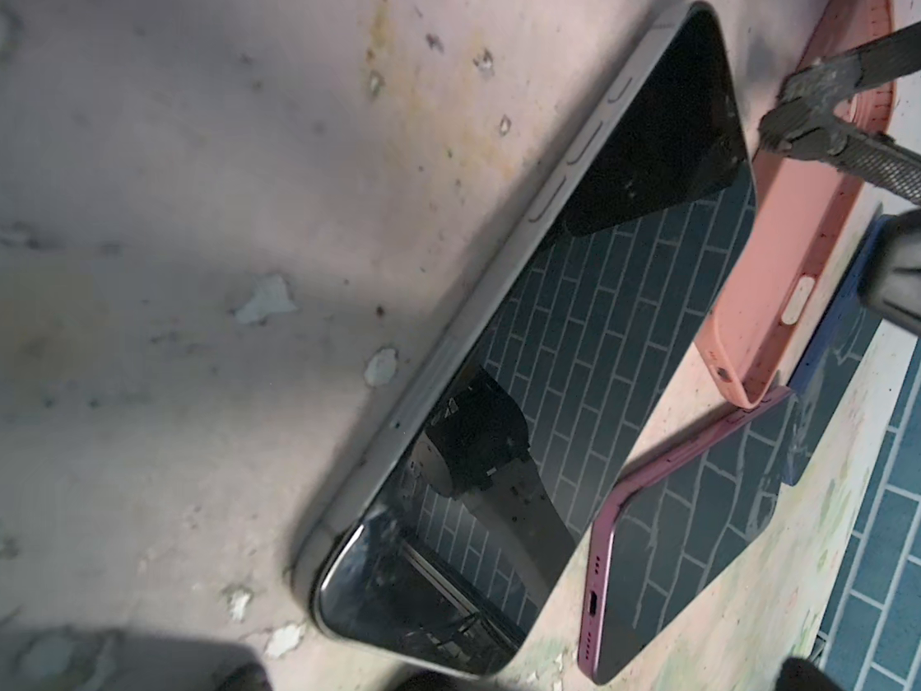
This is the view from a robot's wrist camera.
Mirror this picture across its horizontal midline: is the pink phone case @ column 802, row 254 now right or left of centre? Right.
Which vertical rule-of-thirds line is the silver-edged phone @ column 605, row 304 farther from: right or left? Left.
If this photo were flipped top to bottom, which half would the part of the pink phone case @ column 802, row 254 appear in, left or right? Right.
